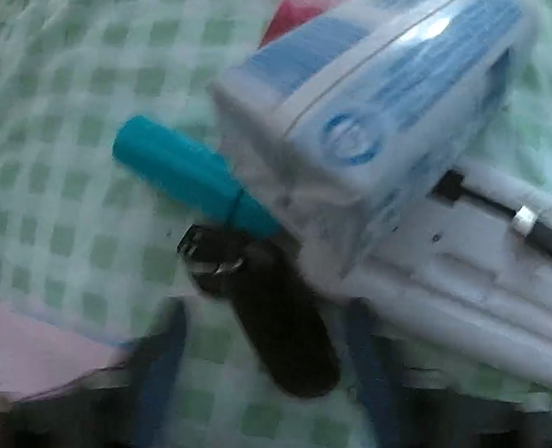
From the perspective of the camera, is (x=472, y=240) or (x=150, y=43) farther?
(x=150, y=43)

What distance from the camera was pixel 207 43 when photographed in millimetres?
152

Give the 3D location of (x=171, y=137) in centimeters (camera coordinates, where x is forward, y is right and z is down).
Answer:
(13.3, -3.8, -3.2)

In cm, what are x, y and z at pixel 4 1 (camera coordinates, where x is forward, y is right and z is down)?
(19.0, -20.0, -16.4)

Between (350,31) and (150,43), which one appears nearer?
(350,31)

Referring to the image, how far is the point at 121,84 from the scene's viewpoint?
159 millimetres

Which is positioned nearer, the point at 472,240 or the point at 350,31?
the point at 350,31

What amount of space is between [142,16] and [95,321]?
0.148 meters

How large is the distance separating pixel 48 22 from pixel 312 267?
20.0 cm

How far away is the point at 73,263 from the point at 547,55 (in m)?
0.238

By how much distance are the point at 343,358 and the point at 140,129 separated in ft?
0.376

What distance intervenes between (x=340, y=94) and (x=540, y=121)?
11.6 centimetres

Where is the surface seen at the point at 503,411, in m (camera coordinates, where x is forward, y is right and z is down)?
(0.067, 0.052, 0.043)

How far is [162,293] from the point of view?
14.9 cm

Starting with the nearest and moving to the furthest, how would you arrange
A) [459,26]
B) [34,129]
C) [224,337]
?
[459,26] → [224,337] → [34,129]

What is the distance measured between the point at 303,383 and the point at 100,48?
0.179 meters

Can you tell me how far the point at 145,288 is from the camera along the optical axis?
150 mm

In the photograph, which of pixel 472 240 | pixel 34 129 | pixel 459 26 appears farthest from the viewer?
pixel 34 129

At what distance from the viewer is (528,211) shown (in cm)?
11.5

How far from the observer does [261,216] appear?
0.415 feet

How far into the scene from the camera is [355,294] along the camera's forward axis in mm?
124

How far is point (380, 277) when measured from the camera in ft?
0.400

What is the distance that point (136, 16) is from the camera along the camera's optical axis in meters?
0.159
